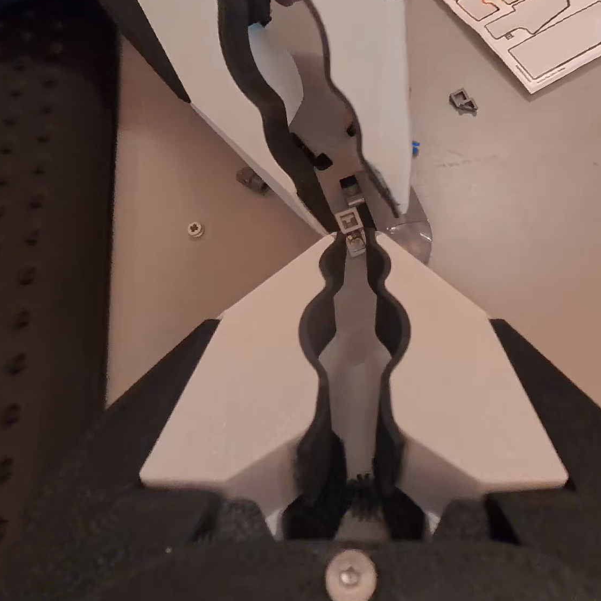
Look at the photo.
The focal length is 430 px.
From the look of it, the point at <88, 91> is 270mm from the camera.
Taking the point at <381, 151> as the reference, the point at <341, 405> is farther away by 53mm.
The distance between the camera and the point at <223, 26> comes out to 127mm.
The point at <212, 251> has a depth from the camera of 228mm.
